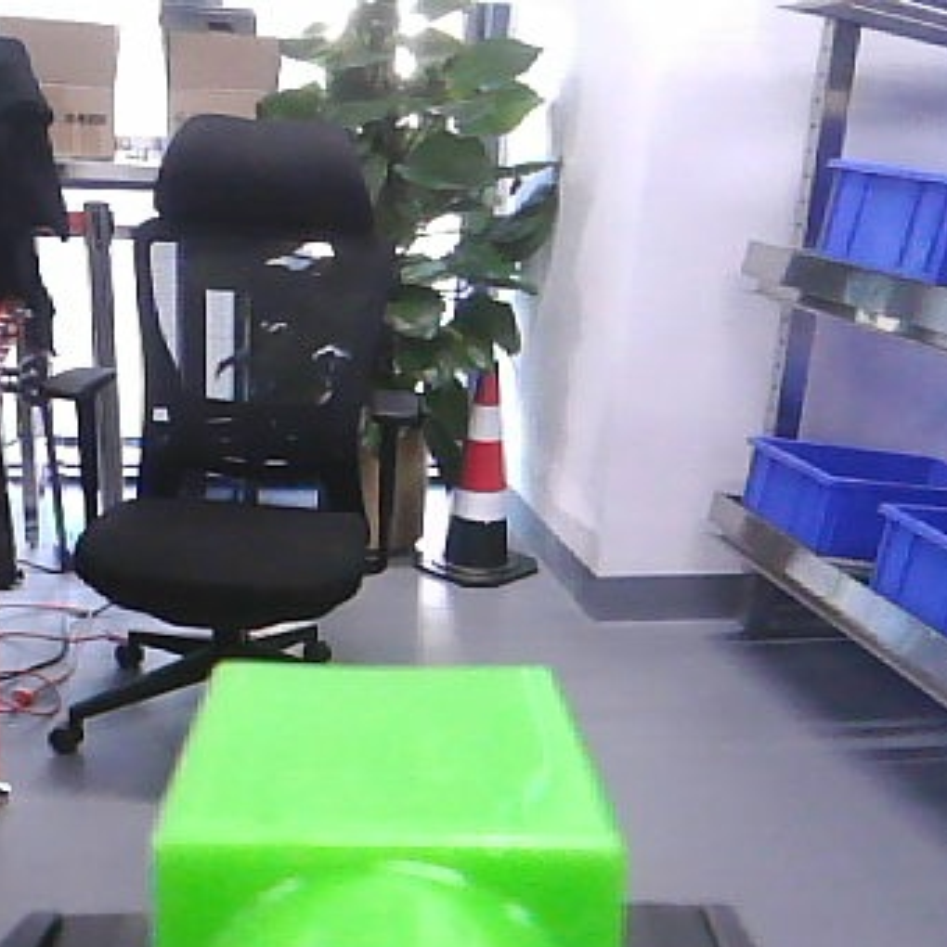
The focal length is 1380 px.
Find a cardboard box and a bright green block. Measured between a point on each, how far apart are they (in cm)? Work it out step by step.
Cardboard box: pixel (224, 71), depth ≈ 297.5 cm
Bright green block: pixel (391, 848), depth ≈ 8.7 cm
Gap across the image ≈ 119.4 cm
Depth gap = 297.5 − 8.7 = 288.8 cm
Distance = √(gap across the image² + depth gap²) = √(119.4² + 288.8²) = 312.5 cm
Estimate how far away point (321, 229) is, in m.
2.43
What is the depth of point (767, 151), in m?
2.66
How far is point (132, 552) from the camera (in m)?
2.21
